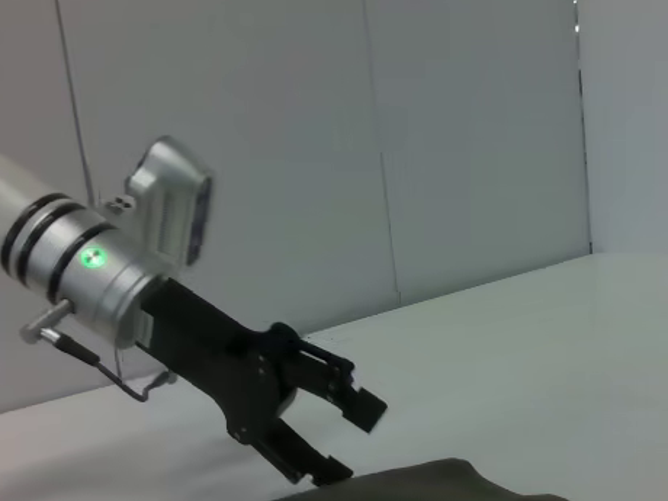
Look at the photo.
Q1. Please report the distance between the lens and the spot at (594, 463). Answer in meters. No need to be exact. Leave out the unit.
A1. 0.55

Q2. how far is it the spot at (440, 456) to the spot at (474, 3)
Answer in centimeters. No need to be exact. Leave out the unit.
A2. 81

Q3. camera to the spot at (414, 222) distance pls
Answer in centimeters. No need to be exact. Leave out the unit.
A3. 119

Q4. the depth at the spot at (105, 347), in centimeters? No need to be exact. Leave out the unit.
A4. 93

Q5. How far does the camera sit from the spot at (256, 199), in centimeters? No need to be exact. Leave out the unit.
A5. 104

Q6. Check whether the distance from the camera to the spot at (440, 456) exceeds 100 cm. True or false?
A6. false

